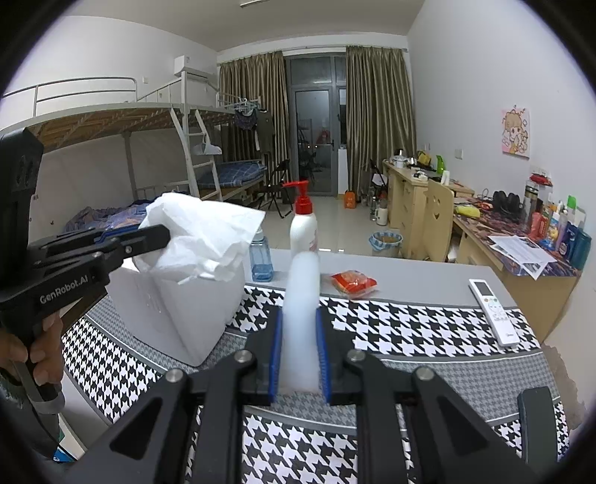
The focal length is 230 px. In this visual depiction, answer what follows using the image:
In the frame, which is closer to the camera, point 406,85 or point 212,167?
point 212,167

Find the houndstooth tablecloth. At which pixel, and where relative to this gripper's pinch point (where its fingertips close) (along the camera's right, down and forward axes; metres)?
[409, 323], offset (0.182, 0.078, 0.200)

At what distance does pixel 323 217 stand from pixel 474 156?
206.7cm

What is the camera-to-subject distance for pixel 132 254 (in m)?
0.128

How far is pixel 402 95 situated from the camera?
2.718m

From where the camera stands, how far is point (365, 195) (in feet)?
10.997

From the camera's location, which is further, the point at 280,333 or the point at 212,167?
the point at 212,167

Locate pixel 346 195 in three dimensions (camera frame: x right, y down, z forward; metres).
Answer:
(0.733, -0.878, 3.299)

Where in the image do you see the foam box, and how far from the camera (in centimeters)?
[178, 309], 22.9 centimeters

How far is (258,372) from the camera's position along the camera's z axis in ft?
0.232

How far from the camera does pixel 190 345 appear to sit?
252 millimetres

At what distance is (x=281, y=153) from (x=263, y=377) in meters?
4.002

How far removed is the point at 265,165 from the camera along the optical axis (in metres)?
3.758

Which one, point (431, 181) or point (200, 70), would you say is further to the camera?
point (200, 70)

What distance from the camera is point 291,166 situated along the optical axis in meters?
3.866

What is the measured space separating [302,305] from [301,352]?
2.9 cm

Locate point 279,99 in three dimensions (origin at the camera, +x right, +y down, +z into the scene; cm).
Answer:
(-30.8, -261.2, 322.1)

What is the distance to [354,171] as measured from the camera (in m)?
3.515

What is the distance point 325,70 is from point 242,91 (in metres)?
1.519
